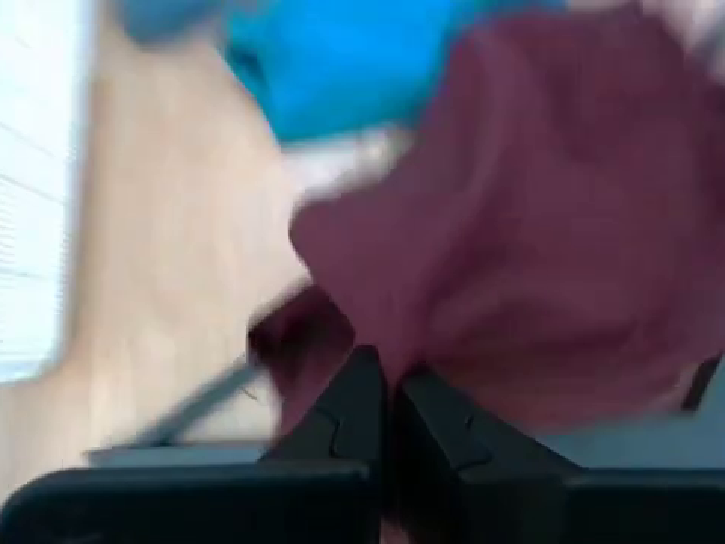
Of the point at [33, 185] and the point at [171, 221], the lower depth value goes to the point at [33, 185].
The point at [171, 221] and the point at [349, 88] sit about 4.4 inches from each other.
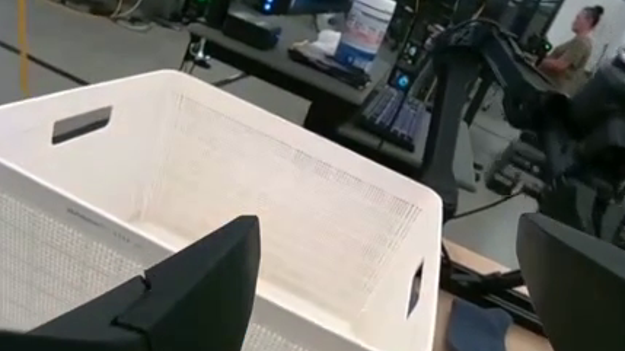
Of the point at [72, 120] and the point at [311, 99], the lower depth value goes to the point at [72, 120].
The point at [494, 54] and the point at [311, 99] sit about 21.3 inches from each other.
